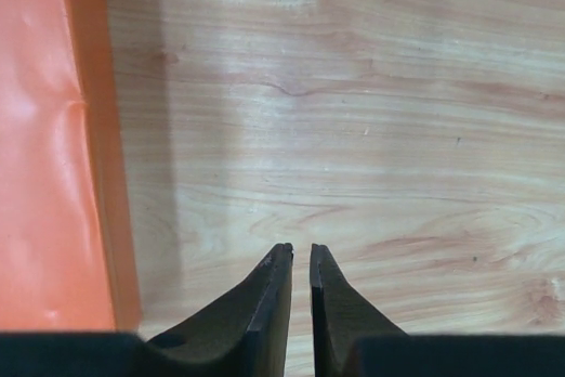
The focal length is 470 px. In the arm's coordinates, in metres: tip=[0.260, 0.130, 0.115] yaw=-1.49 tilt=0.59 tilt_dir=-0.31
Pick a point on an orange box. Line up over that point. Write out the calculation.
Orange box: pixel (0, 234)
Spot straight below the gripper: (260, 175)
Gap right in the image: about -0.095 m
Gap up in the image: about 0.007 m (measured parallel to the ground, though from here the point appears below the landing spot)
Image right, in the arm's axes = (cos(yaw), sin(yaw)) = (cos(-1.49), sin(-1.49)) = (0.081, -0.997)
Image up, in the arm's axes = (-sin(yaw), cos(yaw)) = (0.997, 0.081)
Move = gap right * image right + gap up * image up = -0.095 * (0.081, -0.997) + 0.007 * (0.997, 0.081) = (-0.001, 0.095) m
Target = tip + move = (0.260, 0.130) + (-0.001, 0.095) = (0.259, 0.225) m
Length of the move = sqrt((-0.001)^2 + 0.095^2) = 0.095 m
Lined up to begin with (within 0.02 m)? 0.095 >= 0.02, so no
